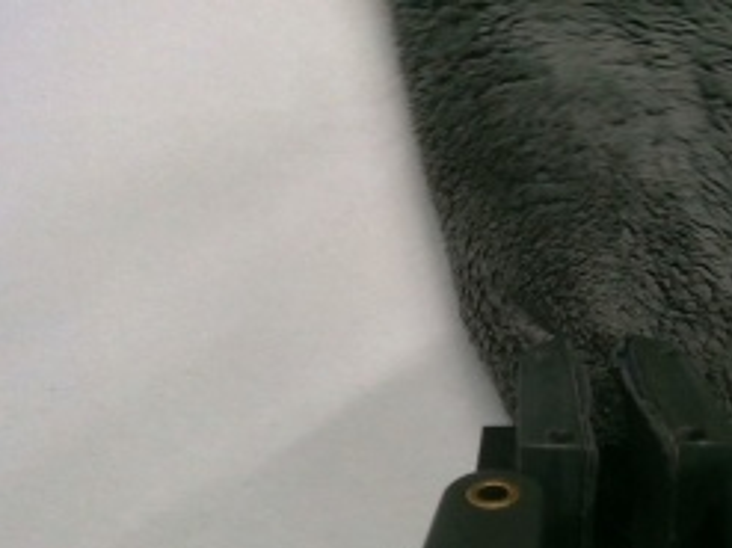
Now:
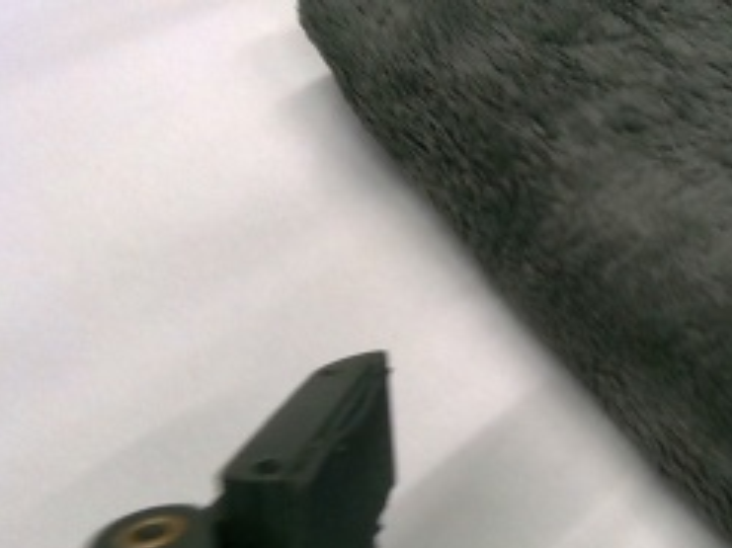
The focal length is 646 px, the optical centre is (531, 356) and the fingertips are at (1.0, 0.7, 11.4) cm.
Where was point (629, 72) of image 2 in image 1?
out of view
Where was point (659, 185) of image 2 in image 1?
[608, 50]
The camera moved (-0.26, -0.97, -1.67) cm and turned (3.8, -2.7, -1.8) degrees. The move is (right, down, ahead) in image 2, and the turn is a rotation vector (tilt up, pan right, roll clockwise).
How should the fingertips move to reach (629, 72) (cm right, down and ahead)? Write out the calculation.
In image 1: out of view, so can't triangulate
Depth by eye ~ 17.2 cm
Right of the camera = (x - centre x) * depth / focal length = (629 - 531) * 17.2 / 646 = 2.6 cm
Down from the camera = (y - centre y) * depth / focal length = (72 - 356) * 17.2 / 646 = -7.6 cm
From the fingertips = (right, down, depth) - fingertips = (2.6, -7.6, 17.2) - (1.0, 0.7, 11.4) = (1.6, -8.3, 5.8) cm
Between the fingers? no
